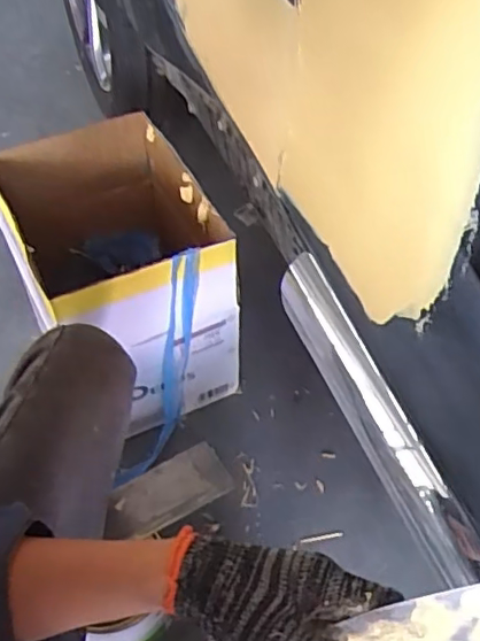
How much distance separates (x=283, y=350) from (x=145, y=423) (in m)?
0.37

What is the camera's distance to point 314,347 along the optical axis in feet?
2.38

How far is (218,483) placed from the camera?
92.5 centimetres

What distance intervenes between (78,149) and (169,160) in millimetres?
145

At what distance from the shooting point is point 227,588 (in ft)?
1.19

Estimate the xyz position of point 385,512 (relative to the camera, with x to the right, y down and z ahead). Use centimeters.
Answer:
(23.0, 30.5, 100.9)

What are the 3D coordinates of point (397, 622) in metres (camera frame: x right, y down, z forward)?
(0.088, 0.168, 0.349)

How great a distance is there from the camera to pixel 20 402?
635mm

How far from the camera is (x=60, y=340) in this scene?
2.155ft

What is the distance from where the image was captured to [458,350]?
1.449ft

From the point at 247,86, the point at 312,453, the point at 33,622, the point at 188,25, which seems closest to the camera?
the point at 33,622

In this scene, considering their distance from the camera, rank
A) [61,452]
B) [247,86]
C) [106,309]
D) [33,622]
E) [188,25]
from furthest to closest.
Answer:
[106,309] > [188,25] > [247,86] > [61,452] > [33,622]

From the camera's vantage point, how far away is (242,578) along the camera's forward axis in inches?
14.40

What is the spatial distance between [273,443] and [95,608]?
2.375ft

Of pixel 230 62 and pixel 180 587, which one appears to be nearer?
pixel 180 587

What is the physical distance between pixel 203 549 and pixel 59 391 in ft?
0.96

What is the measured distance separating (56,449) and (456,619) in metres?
0.41

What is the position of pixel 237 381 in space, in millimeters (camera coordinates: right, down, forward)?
(-5, 112, 1169)

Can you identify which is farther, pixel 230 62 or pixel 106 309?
pixel 106 309

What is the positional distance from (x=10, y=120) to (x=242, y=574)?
5.519 ft

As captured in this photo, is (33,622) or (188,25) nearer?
(33,622)

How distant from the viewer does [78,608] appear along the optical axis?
1.352 ft

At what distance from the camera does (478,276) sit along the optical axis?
15.72 inches
